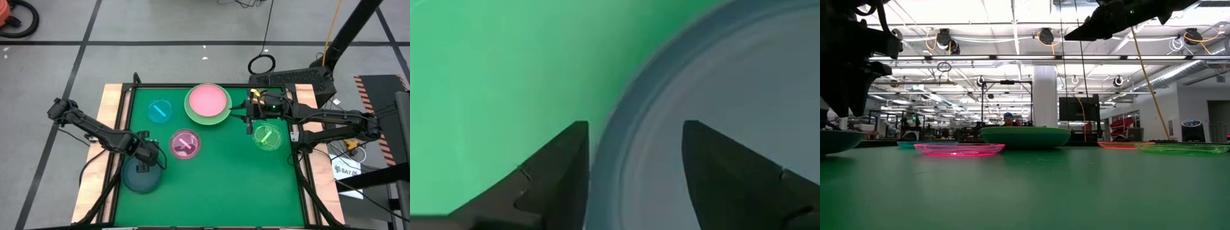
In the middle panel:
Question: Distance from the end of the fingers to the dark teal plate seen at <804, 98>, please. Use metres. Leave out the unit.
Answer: 0.084

